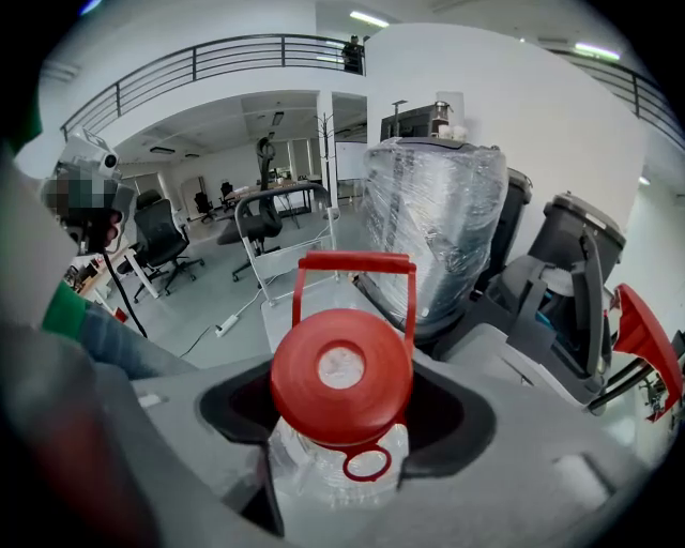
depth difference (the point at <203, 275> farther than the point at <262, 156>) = 65cm.
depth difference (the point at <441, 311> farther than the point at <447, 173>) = 34cm.
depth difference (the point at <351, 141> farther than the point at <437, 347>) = 226cm.
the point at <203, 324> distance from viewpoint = 109cm.
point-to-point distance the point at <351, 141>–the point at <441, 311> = 401cm.
